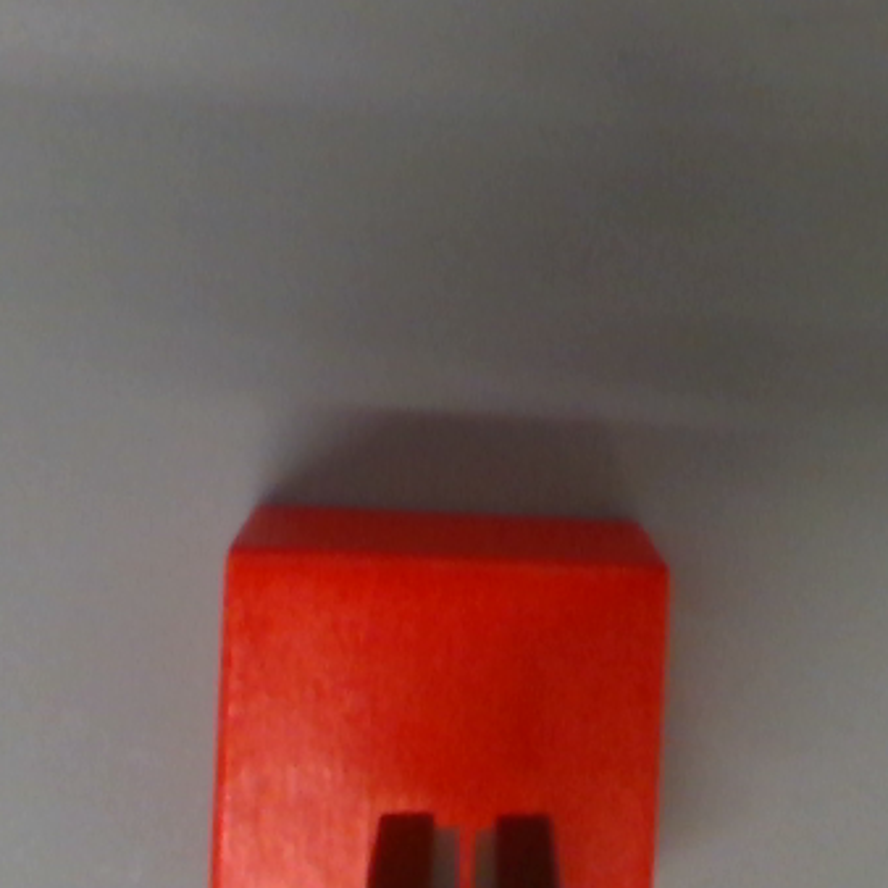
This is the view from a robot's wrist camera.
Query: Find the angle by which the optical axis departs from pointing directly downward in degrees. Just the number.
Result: 10
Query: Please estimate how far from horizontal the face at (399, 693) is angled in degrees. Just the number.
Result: 3
